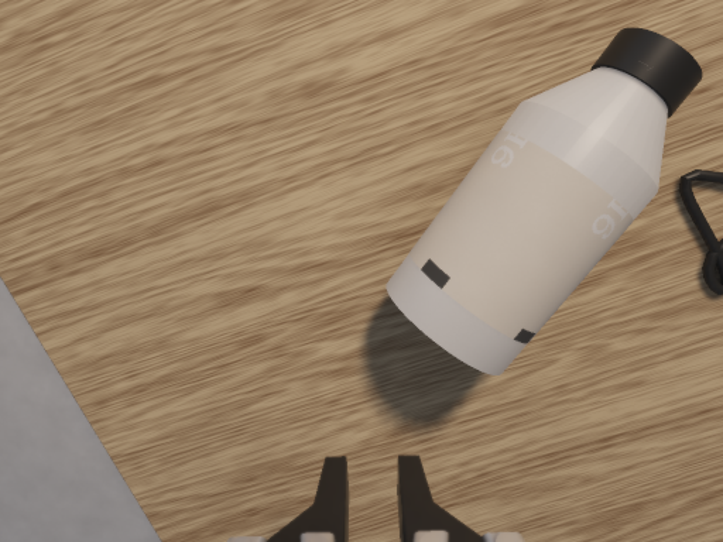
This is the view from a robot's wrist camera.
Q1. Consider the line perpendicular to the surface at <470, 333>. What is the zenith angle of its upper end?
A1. 4°

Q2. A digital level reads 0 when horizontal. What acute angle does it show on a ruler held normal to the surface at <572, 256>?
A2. 71°

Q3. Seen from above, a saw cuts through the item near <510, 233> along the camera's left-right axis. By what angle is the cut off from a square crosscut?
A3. 35°

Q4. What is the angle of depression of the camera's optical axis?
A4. 73°

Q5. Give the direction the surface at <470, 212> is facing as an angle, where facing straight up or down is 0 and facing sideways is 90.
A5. 58°

